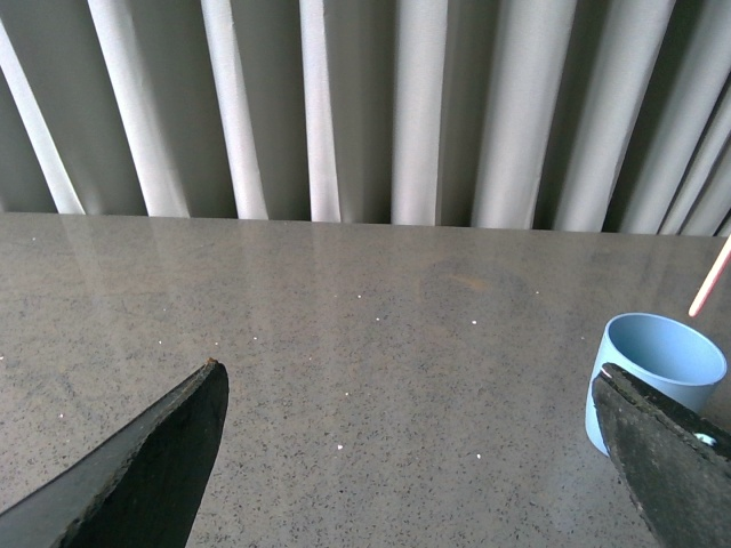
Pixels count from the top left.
tcp to the blue cup at pixel <658, 348> along the approach axis, how far
Answer in inches. Answer in JSON.

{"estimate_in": 8.2}

Sideways move to line up with the blue cup at pixel <658, 348>, please. Answer in inches. Answer in JSON. Count right as positive.

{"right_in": 8.9}

